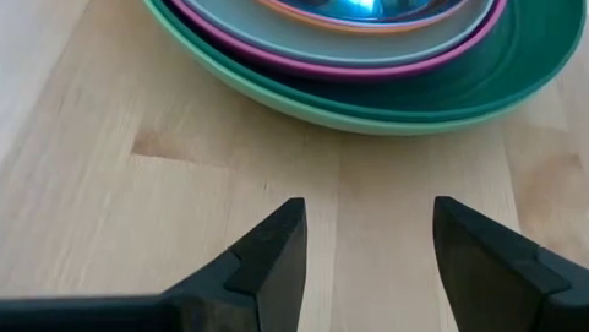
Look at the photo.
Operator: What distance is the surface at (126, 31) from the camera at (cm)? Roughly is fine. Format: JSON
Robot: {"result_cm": 21}
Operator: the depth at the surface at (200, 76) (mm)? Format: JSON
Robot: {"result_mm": 205}
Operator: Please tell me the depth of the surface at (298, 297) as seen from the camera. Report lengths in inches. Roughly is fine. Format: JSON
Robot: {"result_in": 4}
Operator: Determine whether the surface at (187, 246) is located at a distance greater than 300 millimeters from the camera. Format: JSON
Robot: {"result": false}
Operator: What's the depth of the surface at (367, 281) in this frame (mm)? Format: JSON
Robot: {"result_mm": 166}
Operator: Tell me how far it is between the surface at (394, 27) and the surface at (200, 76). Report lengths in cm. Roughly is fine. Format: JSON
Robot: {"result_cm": 10}
